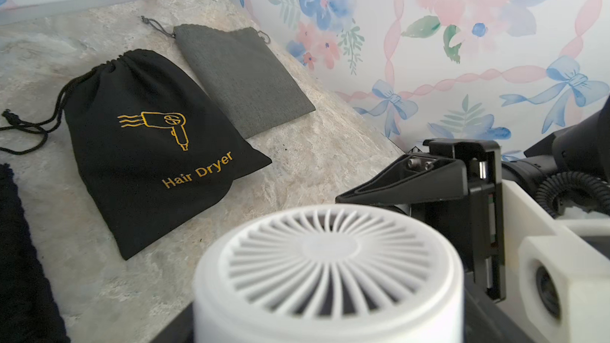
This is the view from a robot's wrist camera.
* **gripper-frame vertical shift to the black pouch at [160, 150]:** Down 5.5 cm
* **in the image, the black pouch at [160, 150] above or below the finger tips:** Above
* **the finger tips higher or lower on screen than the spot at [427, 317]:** Higher
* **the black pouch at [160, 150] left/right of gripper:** Left
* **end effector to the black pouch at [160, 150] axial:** 19.2 cm
